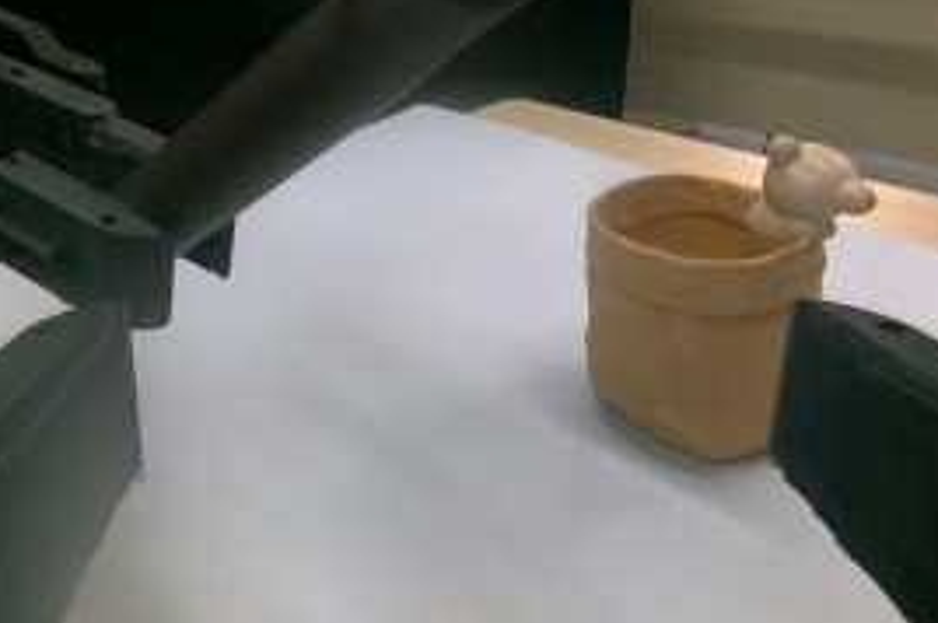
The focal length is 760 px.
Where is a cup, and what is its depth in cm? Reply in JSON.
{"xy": [701, 285], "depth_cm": 23.5}
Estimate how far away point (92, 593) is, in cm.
25.3
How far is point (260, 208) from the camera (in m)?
0.508
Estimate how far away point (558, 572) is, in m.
0.236
